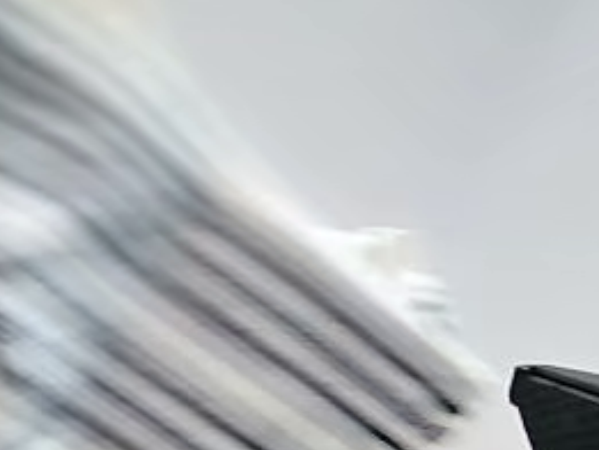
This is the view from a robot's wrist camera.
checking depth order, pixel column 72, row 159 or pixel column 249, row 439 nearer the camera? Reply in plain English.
The closer one is pixel column 72, row 159.
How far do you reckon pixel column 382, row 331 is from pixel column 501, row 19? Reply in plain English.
Close to 8.8 cm.
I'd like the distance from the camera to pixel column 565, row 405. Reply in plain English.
9.0 cm.
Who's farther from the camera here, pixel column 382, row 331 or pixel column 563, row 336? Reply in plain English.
Pixel column 563, row 336 is the farther one.
